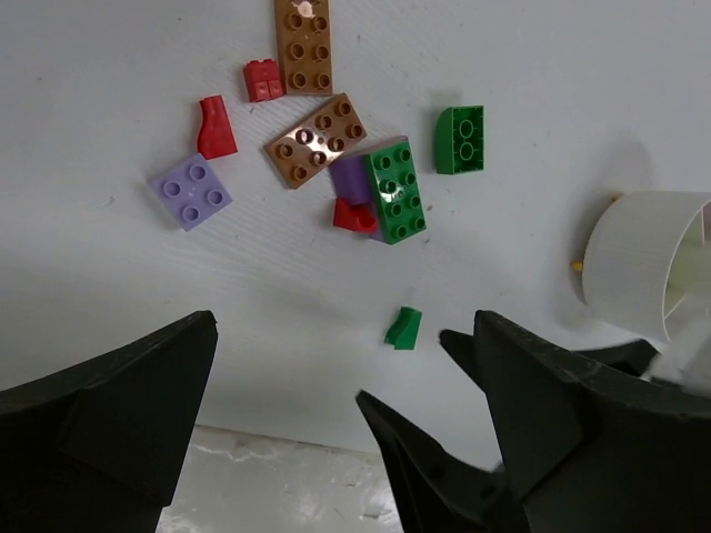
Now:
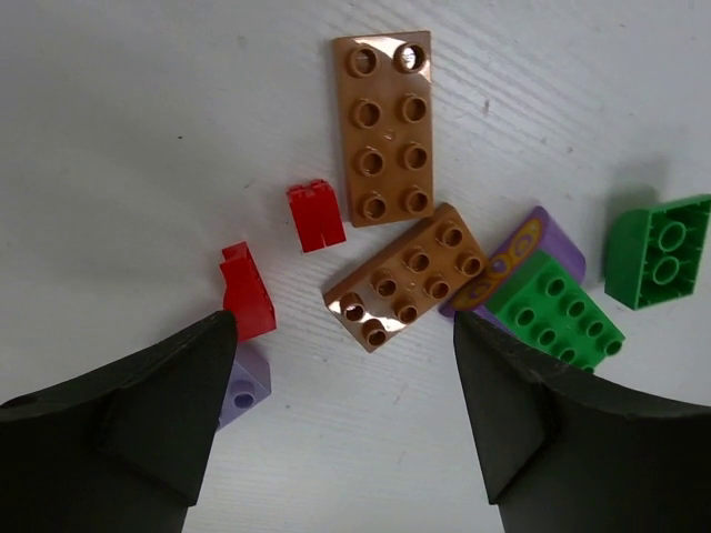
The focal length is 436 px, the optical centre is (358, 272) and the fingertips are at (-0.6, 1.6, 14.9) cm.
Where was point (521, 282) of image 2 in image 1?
[385, 150]
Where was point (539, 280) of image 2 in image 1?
[395, 151]
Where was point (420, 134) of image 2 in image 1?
[324, 39]
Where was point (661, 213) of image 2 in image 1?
[458, 110]
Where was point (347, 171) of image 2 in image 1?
[282, 55]
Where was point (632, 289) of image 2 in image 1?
[450, 160]
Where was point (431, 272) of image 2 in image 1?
[333, 133]
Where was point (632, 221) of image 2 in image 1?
[444, 118]
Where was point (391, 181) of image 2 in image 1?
[308, 65]
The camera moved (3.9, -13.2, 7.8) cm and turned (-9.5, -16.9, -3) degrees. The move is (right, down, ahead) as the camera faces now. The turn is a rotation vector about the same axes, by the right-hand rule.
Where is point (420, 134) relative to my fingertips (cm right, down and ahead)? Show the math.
Same point in image 1: (324, 39)
Lens distortion: small
With the camera's turn undone = (324, 39) rotated by (9.5, 16.9, 3) degrees = (474, -71)
Disparity in y = -71 - 134 = -205 px
Pixels from centre = -71 - 272 = -343 px
Depth = (focal length * move down - pixels from centre * move ahead) / disparity = (436 * (-13.2) - (-343) * 7.8) / (-205) = (-5755.2 - (-2675.4)) / (-205) = -3079.8 / (-205) = 15.0 cm
Right of the camera = (x - centre x) * depth / focal length = (420 - 358) * 15.0 / 436 = 2.1 cm
Down from the camera = (y - centre y) * depth / focal length = (134 - 272) * 15.0 / 436 = -4.7 cm
Offset = (right, down, depth) - fingertips = (2.1, -4.7, 15.0) - (-0.6, 1.6, 14.9) = (2.7, -6.3, 0.1) cm
If I closed now, would that point be between the fingertips? no
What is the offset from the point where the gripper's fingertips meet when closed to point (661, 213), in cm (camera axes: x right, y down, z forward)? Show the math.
Same point in image 1: (458, 110)
Lens distortion: small
With the camera's turn undone = (458, 110) rotated by (9.5, 16.9, 3) degrees = (638, 2)
Disparity in y = 2 - 213 = -211 px
Pixels from centre = 2 - 272 = -270 px
Depth = (focal length * move down - pixels from centre * move ahead) / disparity = (436 * (-13.2) - (-270) * 7.8) / (-211) = (-5755.2 - (-2106)) / (-211) = -3649.2 / (-211) = 17.3 cm
Right of the camera ~ 12.2 cm
Down from the camera ~ -2.4 cm
Offset = (right, down, depth) - fingertips = (12.2, -2.4, 17.3) - (-0.6, 1.6, 14.9) = (12.8, -4.0, 2.4) cm
If I closed now, would that point be between the fingertips? no
